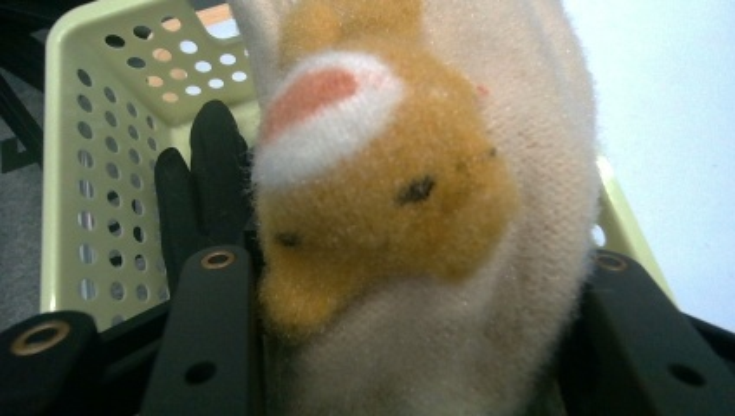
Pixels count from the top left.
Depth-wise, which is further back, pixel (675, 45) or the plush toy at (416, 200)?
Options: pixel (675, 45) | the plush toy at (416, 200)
pixel (675, 45)
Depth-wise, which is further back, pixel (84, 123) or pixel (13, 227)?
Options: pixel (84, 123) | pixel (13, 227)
pixel (13, 227)
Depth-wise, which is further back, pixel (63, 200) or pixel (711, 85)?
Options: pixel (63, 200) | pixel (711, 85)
pixel (711, 85)
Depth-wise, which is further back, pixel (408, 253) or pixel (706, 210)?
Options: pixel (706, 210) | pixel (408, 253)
pixel (706, 210)
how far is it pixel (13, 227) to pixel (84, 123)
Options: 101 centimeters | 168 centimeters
101 centimeters
